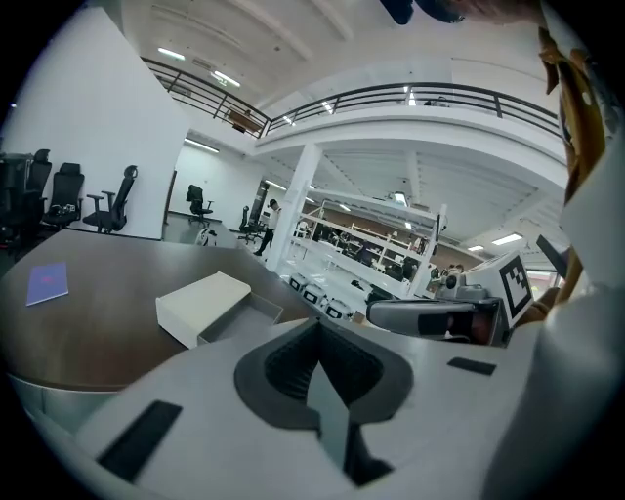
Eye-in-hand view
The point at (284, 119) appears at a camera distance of three hundred forty-seven centimetres.
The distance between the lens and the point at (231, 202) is five hundred sixteen centimetres.
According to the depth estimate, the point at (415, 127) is one hundred thirty centimetres from the camera.
